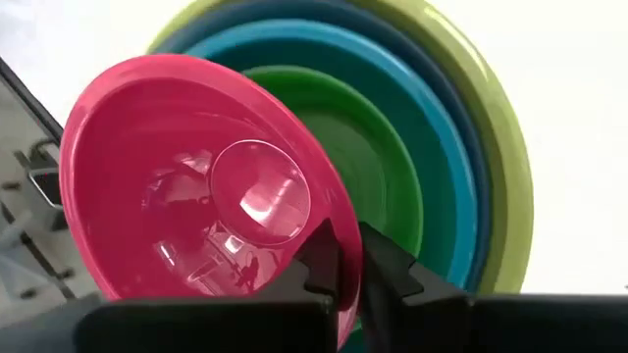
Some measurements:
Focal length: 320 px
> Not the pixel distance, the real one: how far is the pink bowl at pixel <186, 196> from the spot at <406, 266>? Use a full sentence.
The pink bowl at pixel <186, 196> and the spot at <406, 266> are 11.2 cm apart.
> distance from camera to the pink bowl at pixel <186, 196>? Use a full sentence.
By my estimate, the pink bowl at pixel <186, 196> is 14.8 cm from the camera.
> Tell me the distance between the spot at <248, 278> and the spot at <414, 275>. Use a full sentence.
The Euclidean distance from the spot at <248, 278> to the spot at <414, 275> measures 9.5 cm.
